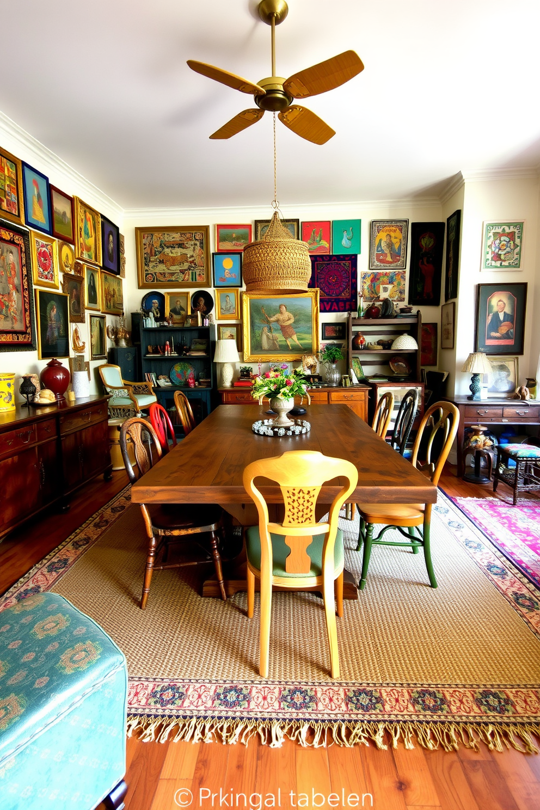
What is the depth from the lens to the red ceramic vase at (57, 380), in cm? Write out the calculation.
Edge pixels: (41, 372), (64, 399)
Physical span across the line of sight ≈ 31.3 cm
Span in pixels = √((64 - 41)² + (399 - 372)²) = 35 px
Focal length ≈ 400 px
Depth = focal length · physical span / span in pixels = 400 · 31.3 / 35 = 357.7 cm
